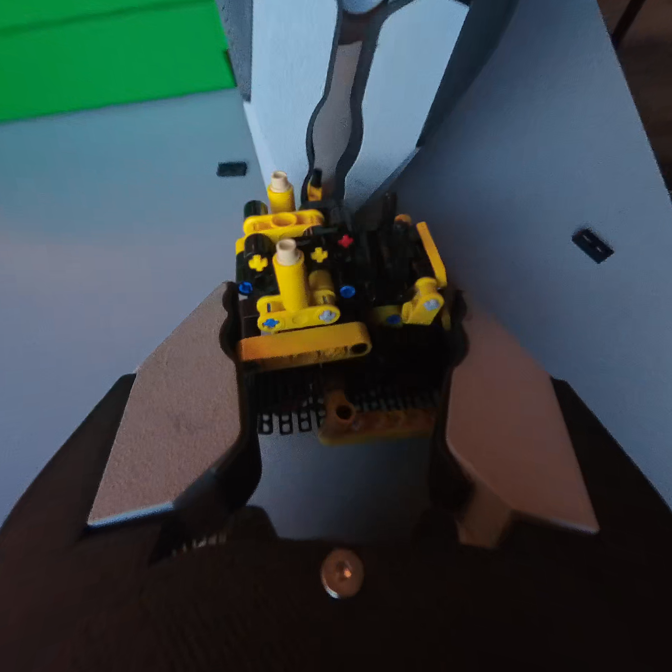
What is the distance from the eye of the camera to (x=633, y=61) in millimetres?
1105

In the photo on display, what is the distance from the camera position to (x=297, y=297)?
100mm

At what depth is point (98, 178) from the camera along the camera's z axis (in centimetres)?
21.7

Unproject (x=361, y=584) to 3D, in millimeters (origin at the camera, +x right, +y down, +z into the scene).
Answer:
(4, 34, 51)

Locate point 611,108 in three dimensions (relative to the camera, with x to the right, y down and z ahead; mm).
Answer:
(149, -123, 186)

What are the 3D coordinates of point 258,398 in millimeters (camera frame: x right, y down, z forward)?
(-24, 19, 113)

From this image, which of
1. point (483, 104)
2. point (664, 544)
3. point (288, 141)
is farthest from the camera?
point (483, 104)

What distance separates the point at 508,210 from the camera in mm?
176

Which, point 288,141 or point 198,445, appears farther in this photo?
point 288,141

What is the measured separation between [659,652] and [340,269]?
9.4 cm

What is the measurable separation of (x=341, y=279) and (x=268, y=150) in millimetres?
60

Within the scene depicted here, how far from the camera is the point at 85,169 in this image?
0.220 meters

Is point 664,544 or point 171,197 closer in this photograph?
point 664,544

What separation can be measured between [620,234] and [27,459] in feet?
0.956

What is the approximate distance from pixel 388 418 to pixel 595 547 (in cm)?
6.6

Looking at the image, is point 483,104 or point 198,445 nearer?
point 198,445

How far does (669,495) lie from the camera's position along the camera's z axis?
0.132 meters

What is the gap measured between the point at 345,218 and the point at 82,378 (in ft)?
0.498

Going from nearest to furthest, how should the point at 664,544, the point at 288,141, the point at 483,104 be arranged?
the point at 664,544, the point at 288,141, the point at 483,104

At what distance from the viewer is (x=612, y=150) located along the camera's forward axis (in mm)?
178

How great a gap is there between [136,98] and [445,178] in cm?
20.0

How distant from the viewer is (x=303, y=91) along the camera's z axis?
11.6 cm

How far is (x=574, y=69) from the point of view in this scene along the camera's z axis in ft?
0.645
